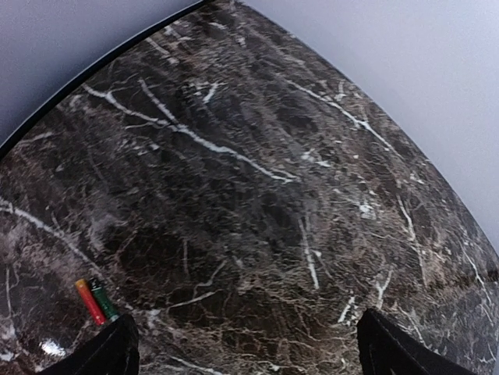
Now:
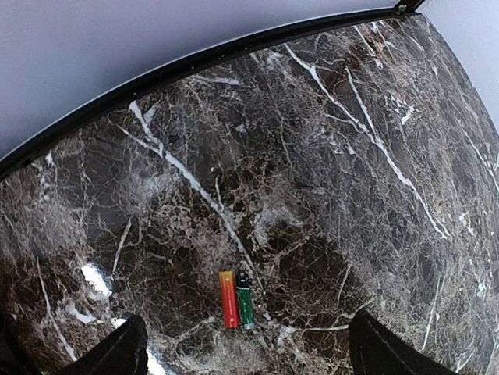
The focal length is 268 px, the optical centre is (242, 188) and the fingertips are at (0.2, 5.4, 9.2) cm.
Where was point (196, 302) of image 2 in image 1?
[70, 313]
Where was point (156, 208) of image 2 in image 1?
[20, 252]
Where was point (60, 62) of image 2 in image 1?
out of view
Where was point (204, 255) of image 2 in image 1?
[63, 274]
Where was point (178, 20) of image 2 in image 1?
out of view
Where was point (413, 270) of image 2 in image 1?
[261, 222]
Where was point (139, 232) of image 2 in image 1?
[16, 274]
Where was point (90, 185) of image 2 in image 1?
out of view
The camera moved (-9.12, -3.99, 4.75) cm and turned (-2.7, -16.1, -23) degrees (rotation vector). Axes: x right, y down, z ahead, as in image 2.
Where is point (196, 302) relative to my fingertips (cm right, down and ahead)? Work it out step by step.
In image 1: (70, 313)
Lens distortion: large, but it has little effect on this depth
Corrected for the turn = (70, 313) rotated by (2.7, 16.1, 23) degrees = (136, 231)
Parallax in y = 231 - 302 = -71 px
Pixels from centre = 231 - 188 = 43 px
Depth = (focal length * move down - pixels from centre * move ahead) / parallax = (268 * (-3.99) - 43 * 4.75) / (-71) = (-1069.32 - 204.25) / (-71) = -1273.57 / (-71) = 17.9 cm
Right of the camera: about -3.4 cm
Down from the camera: about 8.2 cm
From the fingertips = (right, down, depth) - fingertips = (-3.4, 8.2, 17.9) - (0.2, 5.4, 9.2) = (-3.6, 2.8, 8.7) cm
If I closed now, would that point be between the fingertips? no
